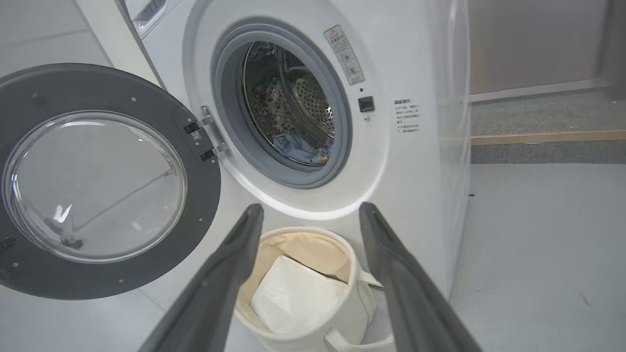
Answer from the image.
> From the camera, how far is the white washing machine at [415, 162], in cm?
35.2 centimeters
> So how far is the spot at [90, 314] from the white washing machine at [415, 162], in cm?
125.9 centimeters
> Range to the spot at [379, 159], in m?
0.400 meters
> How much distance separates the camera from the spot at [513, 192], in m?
0.735 meters
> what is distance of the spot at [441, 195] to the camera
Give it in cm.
36.3 centimeters
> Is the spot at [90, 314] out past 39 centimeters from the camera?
yes
